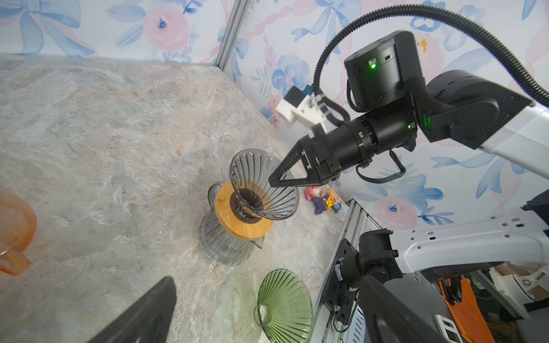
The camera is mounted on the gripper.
the wooden collar located at (235, 226) fingertip range (centimeters): 19.1
the carafe located at (219, 249) distance from fingertips (centimeters): 24.3
